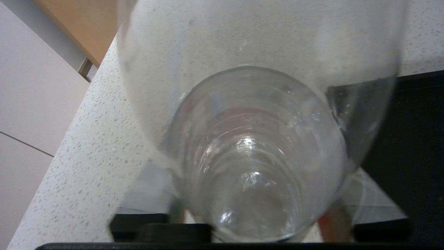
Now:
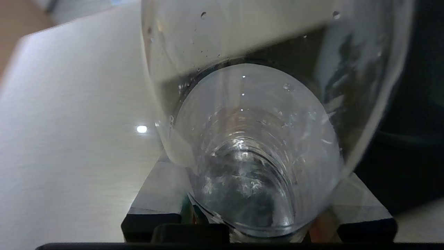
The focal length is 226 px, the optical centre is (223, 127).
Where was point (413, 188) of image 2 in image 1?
out of view
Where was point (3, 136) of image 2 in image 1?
[110, 102]
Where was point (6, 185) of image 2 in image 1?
[112, 167]
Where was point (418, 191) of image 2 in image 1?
out of view
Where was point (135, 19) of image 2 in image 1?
out of view
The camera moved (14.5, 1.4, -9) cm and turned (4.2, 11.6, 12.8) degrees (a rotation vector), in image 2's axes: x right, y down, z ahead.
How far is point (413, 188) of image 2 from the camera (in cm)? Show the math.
Match in image 1: out of view, so can't triangulate
Estimated depth ≈ 21.1 cm
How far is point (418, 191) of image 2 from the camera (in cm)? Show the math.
Match in image 1: out of view, so can't triangulate
Estimated depth ≈ 20.9 cm
